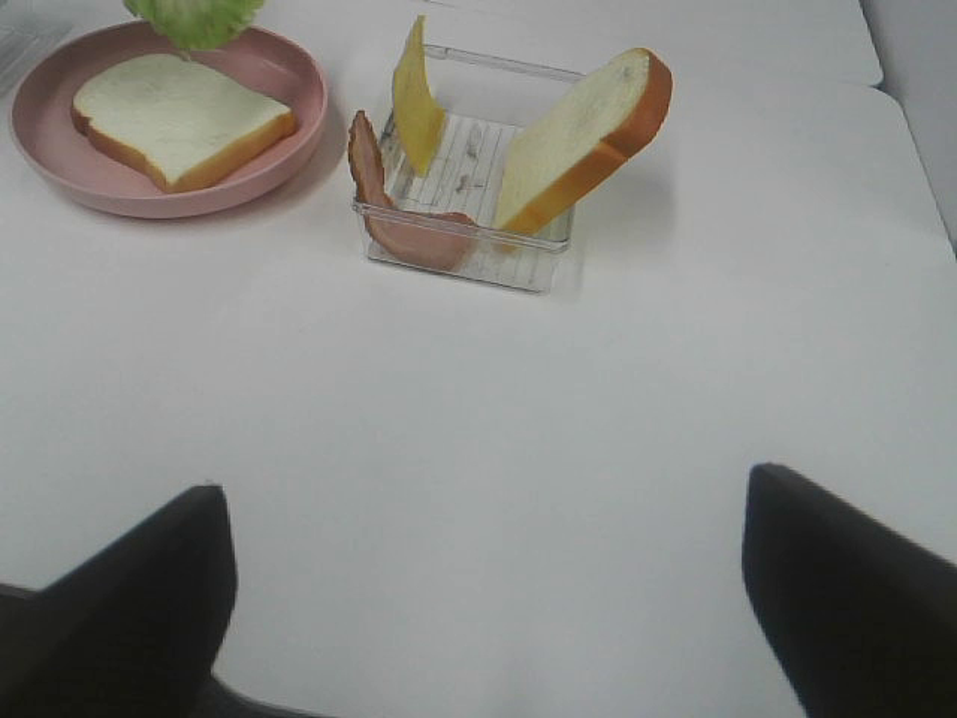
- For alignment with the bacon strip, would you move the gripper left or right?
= left
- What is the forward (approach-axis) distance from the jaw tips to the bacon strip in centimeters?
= 35.1
